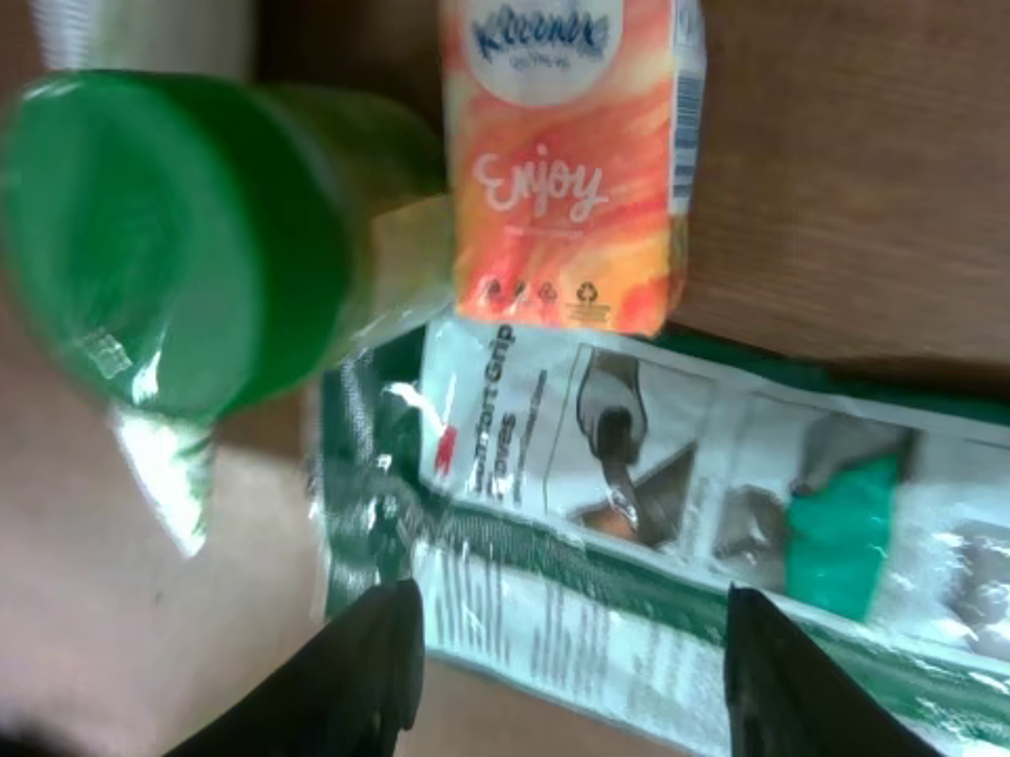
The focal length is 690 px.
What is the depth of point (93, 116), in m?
0.12
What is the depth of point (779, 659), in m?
0.07
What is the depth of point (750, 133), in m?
0.16
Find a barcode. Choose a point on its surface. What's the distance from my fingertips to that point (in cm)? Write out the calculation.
Where the fingertips would meet: at (552, 627), depth ≈ 9.5 cm
Barcode: at (689, 83), depth ≈ 14.8 cm
Forward = object depth − fingertip depth = 14.8 − 9.5 = 5.3 cm
Right of the fingertips ≈ 3.0 cm
Down from the fingertips ≈ -9.9 cm
Distance = √(forward² + right² + down²) = √(5.3² + 3.0² + (-9.9)²) = 11.6 cm
